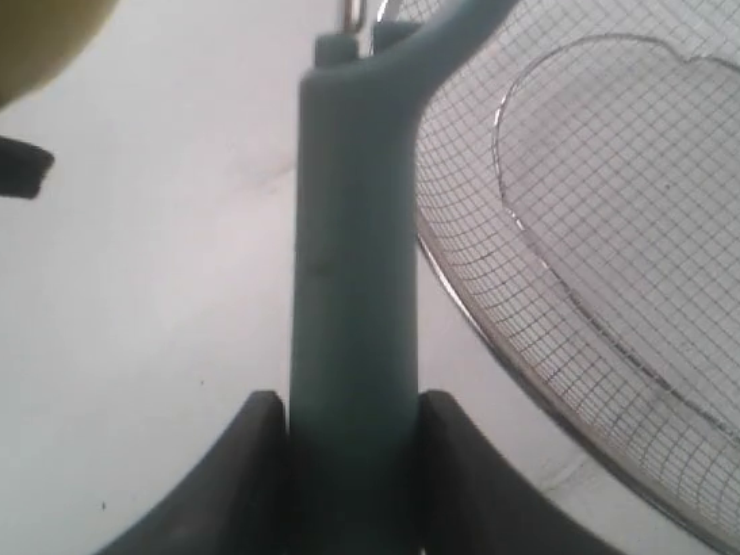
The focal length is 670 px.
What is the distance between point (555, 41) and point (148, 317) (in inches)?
8.96

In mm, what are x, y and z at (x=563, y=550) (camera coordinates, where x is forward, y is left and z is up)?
(72, -20, -28)

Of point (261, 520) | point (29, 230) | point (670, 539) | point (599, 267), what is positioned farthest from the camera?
point (29, 230)

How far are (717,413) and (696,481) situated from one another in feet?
0.09

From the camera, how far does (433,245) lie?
237 mm

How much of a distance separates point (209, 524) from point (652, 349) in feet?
0.76

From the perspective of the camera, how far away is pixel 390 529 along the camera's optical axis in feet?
0.34

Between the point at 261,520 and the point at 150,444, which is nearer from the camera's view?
the point at 261,520

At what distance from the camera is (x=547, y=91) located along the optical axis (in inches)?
11.95

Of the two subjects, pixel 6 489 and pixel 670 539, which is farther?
pixel 6 489

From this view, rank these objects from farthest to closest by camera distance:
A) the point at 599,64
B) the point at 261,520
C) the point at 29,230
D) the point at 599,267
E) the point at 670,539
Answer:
the point at 29,230
the point at 599,64
the point at 599,267
the point at 670,539
the point at 261,520

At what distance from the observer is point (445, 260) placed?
0.767 ft

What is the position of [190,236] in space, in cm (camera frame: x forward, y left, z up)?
(31.7, 8.6, 2.0)

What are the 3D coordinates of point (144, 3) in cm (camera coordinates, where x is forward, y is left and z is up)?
(35.8, 12.3, 14.9)

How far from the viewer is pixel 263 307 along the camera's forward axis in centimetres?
29.9

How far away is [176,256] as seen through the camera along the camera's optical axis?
31.6 cm

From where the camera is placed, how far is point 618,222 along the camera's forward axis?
11.16 inches

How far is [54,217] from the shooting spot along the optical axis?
1.106 feet

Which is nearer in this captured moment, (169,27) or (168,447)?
(168,447)

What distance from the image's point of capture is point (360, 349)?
10.3cm

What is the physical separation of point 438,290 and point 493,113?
8.6 centimetres

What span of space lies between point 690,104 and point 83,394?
30.0cm

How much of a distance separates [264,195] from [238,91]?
0.195 feet
